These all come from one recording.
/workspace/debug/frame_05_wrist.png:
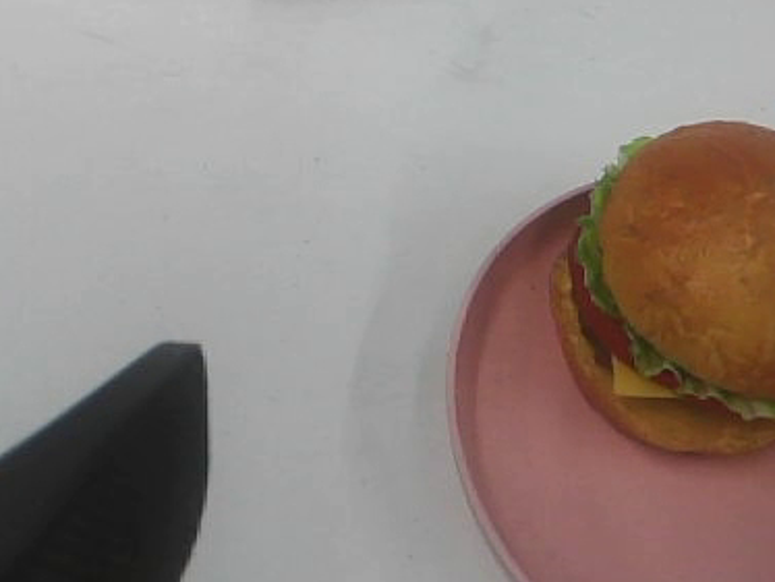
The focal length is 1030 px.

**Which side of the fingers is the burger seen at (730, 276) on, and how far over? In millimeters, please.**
71 millimetres to the right.

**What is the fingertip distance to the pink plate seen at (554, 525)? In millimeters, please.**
243 millimetres.

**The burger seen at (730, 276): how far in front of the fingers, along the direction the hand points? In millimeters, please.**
181 millimetres.

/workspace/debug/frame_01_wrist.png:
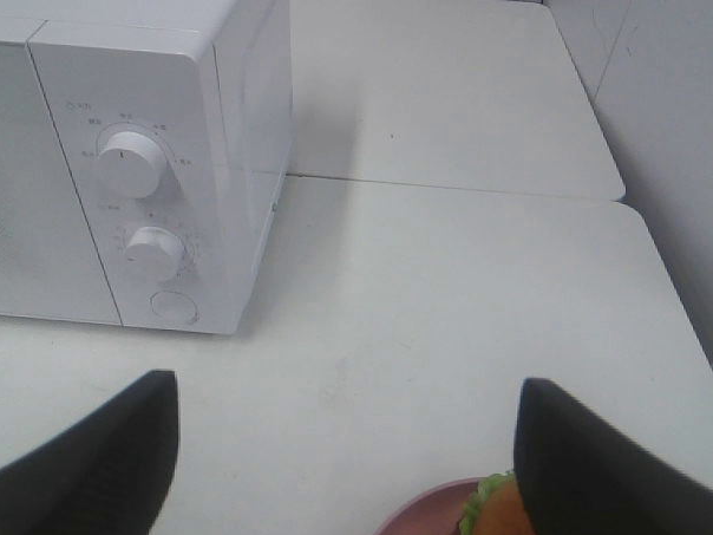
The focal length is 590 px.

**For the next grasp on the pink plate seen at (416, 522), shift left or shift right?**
Right.

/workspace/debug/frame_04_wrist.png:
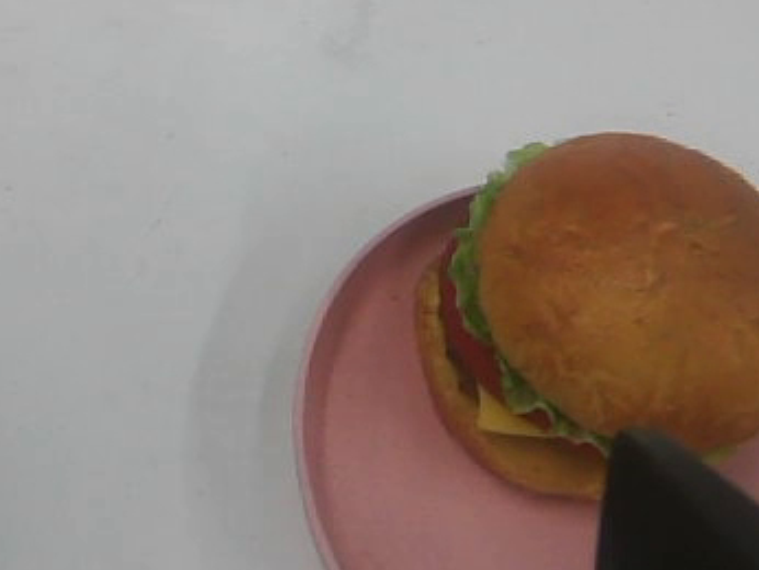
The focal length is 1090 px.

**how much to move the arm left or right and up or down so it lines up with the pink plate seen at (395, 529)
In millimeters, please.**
34 millimetres to the right, 143 millimetres down.

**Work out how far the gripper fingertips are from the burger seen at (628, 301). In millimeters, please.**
203 millimetres.

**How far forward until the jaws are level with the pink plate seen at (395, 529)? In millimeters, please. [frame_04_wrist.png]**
185 millimetres.

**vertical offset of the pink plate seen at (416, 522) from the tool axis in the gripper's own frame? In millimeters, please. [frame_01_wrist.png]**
210 millimetres down.

